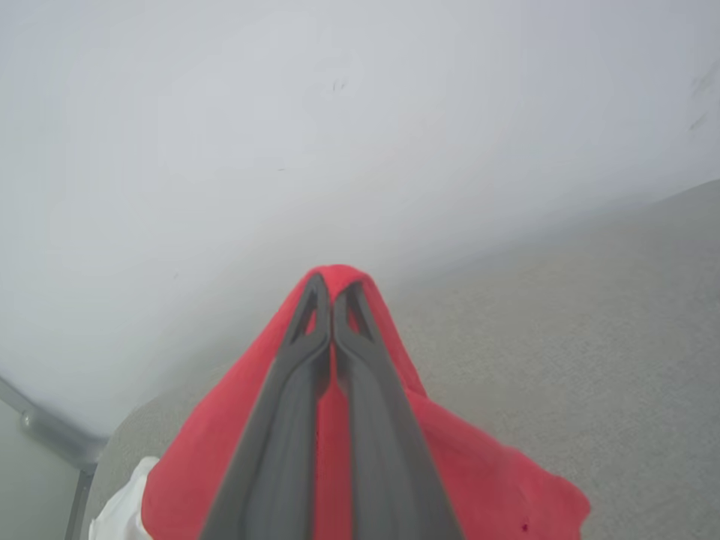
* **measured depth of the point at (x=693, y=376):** 14.3 inches
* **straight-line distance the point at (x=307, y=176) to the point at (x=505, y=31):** 13.4 inches
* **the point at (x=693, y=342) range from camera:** 15.5 inches
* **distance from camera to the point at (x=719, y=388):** 13.8 inches
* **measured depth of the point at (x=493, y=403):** 14.8 inches
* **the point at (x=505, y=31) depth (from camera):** 19.4 inches
